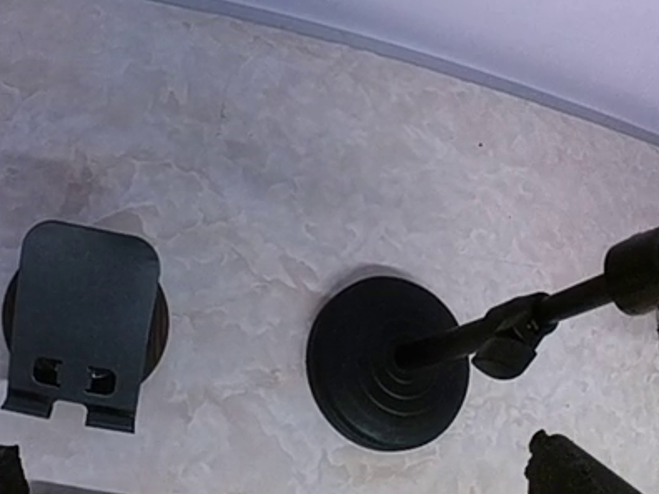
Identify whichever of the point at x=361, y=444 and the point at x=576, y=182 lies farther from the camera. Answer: The point at x=576, y=182
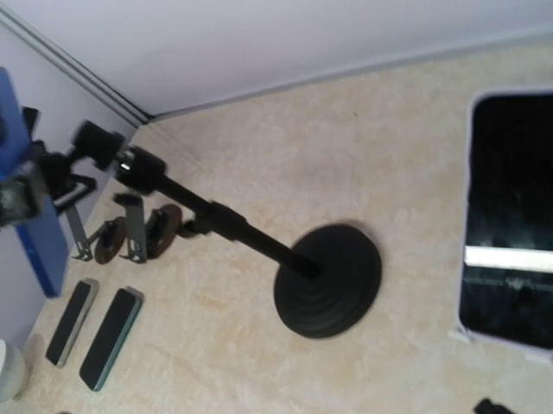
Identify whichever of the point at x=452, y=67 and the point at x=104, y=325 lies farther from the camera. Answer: The point at x=104, y=325
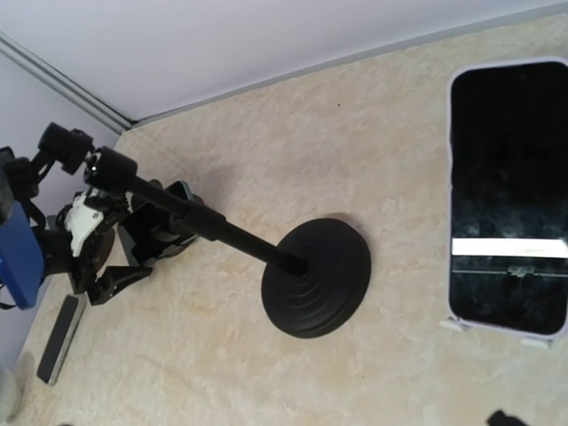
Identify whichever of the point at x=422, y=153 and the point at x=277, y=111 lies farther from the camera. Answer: The point at x=277, y=111
